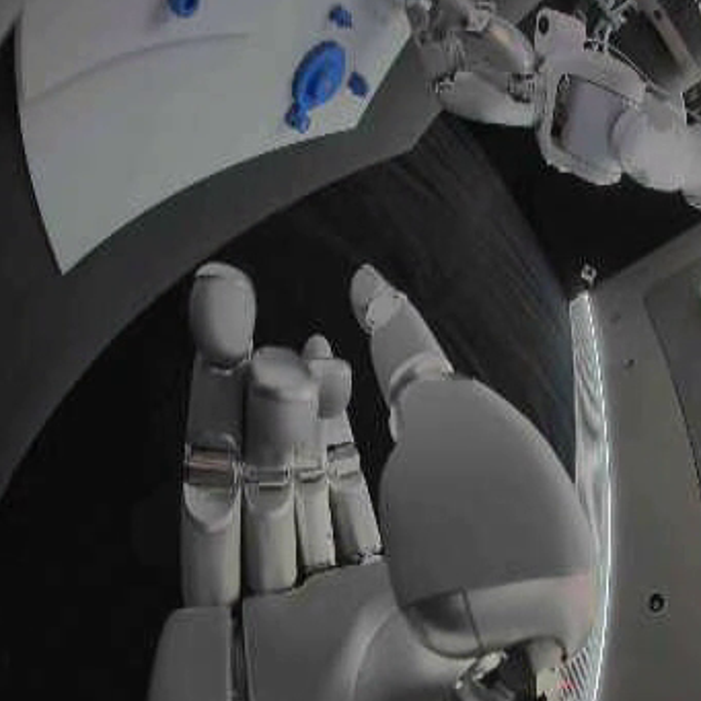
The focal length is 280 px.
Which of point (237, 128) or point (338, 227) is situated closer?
point (237, 128)

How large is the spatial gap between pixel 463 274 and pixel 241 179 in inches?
45.49

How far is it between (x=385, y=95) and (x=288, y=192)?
7.64 inches

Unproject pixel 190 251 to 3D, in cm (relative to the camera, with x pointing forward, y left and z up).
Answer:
(28.5, 18.2, 9.3)

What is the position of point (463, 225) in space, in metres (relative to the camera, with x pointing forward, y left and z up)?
(1.423, -0.613, 0.578)

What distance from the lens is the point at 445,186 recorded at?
1.481m

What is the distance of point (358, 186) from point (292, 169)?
2.562ft

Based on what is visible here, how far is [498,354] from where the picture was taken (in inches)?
45.57

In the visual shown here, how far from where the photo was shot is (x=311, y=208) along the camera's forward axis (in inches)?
34.69

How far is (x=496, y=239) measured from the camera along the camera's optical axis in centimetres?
162.3

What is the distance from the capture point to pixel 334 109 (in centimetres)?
30.2

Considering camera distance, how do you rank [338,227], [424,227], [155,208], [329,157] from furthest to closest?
[424,227], [338,227], [329,157], [155,208]

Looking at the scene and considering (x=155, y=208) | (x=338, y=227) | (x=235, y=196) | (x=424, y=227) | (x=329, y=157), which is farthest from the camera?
(x=424, y=227)

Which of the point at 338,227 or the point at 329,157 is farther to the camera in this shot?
the point at 338,227

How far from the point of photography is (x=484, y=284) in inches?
51.21

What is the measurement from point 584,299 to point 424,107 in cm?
271.7

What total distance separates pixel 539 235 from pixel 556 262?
282 millimetres

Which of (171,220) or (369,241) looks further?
(369,241)

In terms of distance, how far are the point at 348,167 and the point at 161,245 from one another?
14.95 inches

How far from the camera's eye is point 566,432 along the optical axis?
1282 mm

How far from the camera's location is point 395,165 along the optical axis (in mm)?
1265

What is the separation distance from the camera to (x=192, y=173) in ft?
0.663

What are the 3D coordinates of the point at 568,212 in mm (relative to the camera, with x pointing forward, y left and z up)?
(2062, -2038, 1156)
